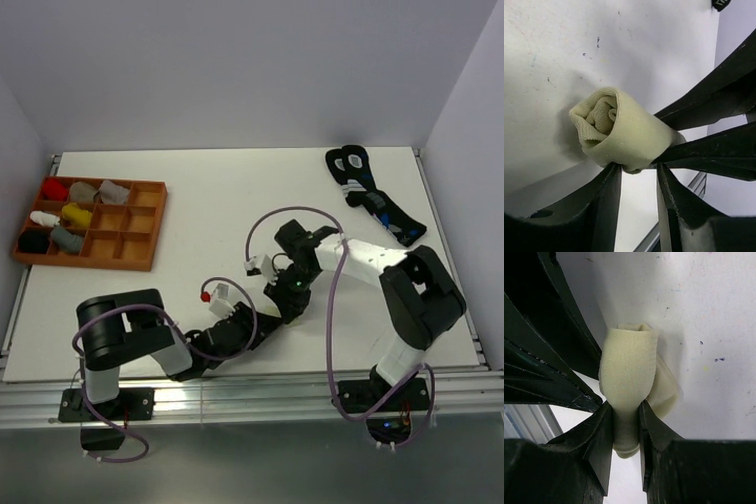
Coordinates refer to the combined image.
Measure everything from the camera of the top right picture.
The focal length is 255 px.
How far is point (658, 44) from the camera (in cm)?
24.1
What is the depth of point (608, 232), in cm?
10.4
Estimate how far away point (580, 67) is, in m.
0.139
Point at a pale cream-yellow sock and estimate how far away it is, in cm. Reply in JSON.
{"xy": [623, 131], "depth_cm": 11.5}
